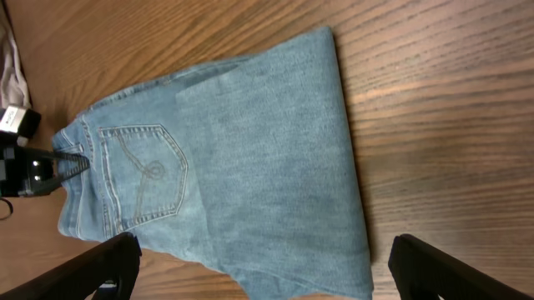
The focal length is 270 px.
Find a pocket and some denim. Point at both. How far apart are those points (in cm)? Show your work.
Pocket: pixel (143, 158), depth ~ 34.8 cm
Denim: pixel (215, 145), depth ~ 27.4 cm
Gap in the image plane ~ 10.8 cm
Depth gap = 34.8 - 27.4 = 7.4 cm
Straight-line distance = sqrt(gap in the image plane**2 + depth gap**2) = sqrt(10.8**2 + 7.4**2) = 13.1 cm
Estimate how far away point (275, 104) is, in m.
0.23
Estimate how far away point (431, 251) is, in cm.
7.7
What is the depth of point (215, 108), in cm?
26.5
